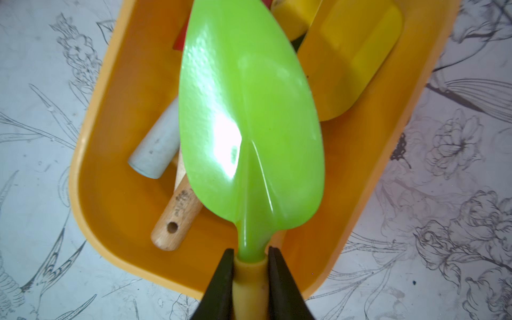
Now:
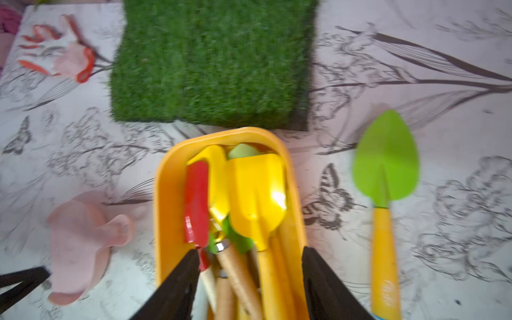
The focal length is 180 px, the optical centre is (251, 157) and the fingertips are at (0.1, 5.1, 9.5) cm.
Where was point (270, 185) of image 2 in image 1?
[359, 52]
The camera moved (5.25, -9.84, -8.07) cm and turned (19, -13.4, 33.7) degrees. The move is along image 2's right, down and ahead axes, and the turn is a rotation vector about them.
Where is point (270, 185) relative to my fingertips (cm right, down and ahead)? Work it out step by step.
Match in image 1: (359, 52)
Lens distortion: small
With the camera's turn undone = (359, 52) rotated by (-19, 13.4, -33.7) degrees = (336, 62)
Parallax in y = 62 - 185 = -123 px
Pixels from centre = 62 - 157 = -95 px
Depth = (focal length × move down - pixels from centre × move ahead) / parallax = (180 × (-9.84) - (-95) × (-8.07)) / (-123) = (-1771.2 - 766.65) / (-123) = -2537.85 / (-123) = 20.6 cm
Right of the camera ≈ 2.1 cm
Down from the camera ≈ 3.0 cm
Offset = (right, down, depth) - fingertips = (2.1, 3.0, 20.6) - (0.1, 5.1, 9.5) = (2.0, -2.1, 11.1) cm
Is that point where the fingertips would close? no
